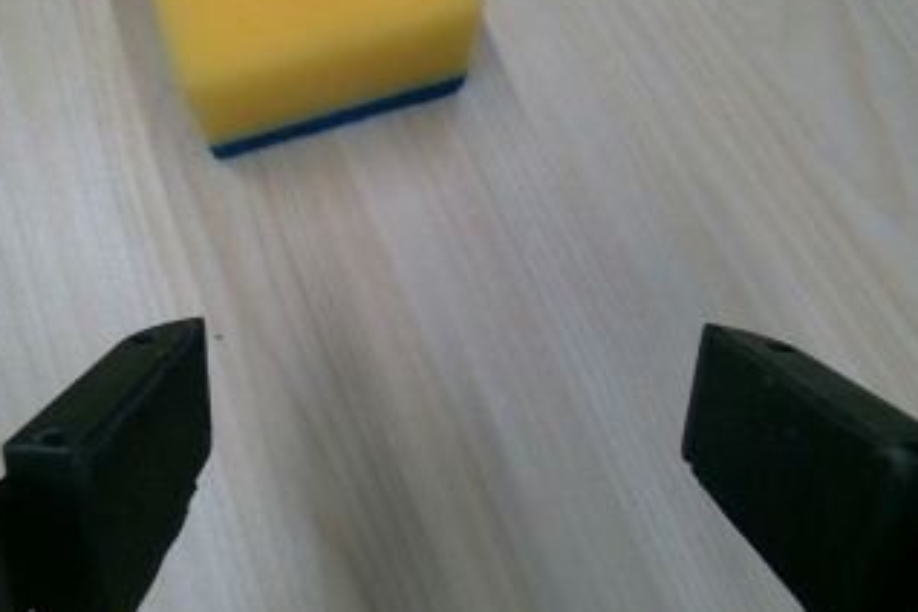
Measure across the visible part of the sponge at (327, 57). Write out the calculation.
Physical size: about 6.8 cm
Endpoints: (171, 57), (469, 57)
Apparent size = 469 - 171 = 298 px
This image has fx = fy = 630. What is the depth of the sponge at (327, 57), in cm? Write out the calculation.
Distance = focal length * physical size / apparent size = 630 * 6.8 / 298 = 14.4 cm
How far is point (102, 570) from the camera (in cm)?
6.4
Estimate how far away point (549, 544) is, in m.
0.145
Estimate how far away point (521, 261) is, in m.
0.160
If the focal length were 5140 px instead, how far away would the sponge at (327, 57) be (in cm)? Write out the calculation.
Distance = focal length * physical size / apparent size = 5140 * 6.8 / 298 = 117.3 cm
